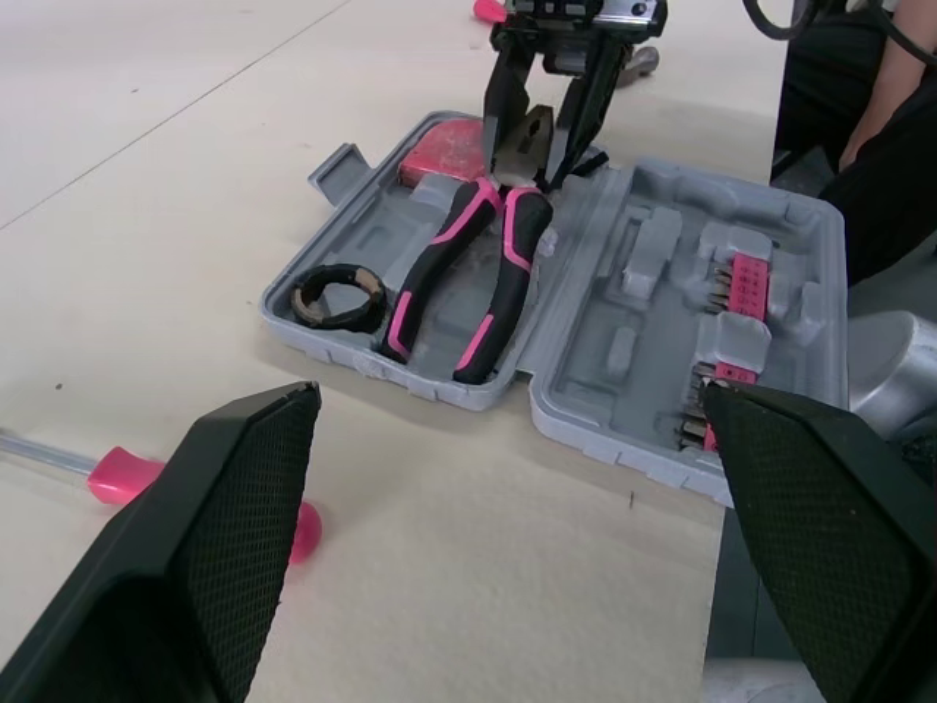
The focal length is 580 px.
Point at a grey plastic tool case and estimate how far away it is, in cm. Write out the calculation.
Pixel: (612, 333)
Edges: (326, 197), (845, 378)
Apparent span = sqrt((845 - 326)^2 + (378 - 197)^2) = 550 px
Real span: about 26.1 cm
Distance from the camera = focal length * real span / apparent span = 580 * 26.1 / 550 = 27.5 cm
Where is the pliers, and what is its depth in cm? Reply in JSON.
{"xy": [516, 191], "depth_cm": 27.3}
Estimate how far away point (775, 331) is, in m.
0.258
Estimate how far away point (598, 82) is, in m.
0.261
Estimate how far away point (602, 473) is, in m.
0.226
